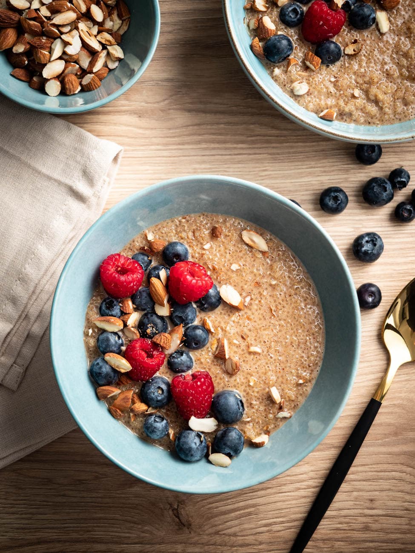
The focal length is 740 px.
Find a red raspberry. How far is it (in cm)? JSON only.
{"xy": [193, 394], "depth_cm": 34.9}
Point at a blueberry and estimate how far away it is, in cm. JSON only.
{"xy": [191, 446], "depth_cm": 35.5}
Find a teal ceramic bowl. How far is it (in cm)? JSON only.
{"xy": [327, 290], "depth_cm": 37.6}
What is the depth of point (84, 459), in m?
0.393
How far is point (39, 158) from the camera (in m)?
0.387
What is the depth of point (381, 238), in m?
0.401
